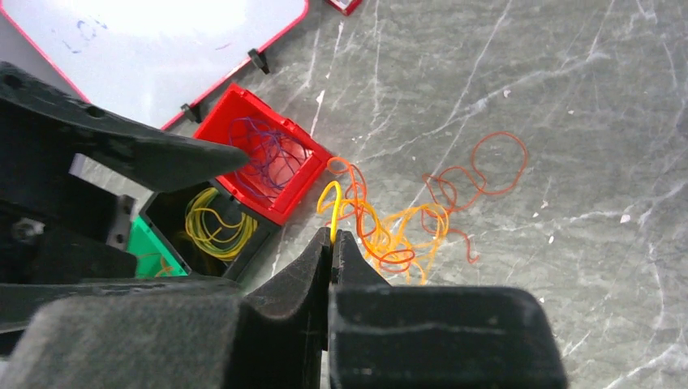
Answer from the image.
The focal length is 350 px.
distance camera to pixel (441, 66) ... 483 millimetres
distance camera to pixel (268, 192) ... 538 millimetres
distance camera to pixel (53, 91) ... 178 millimetres
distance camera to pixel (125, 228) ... 219 millimetres
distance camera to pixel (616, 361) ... 352 millimetres
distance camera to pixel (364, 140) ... 501 millimetres
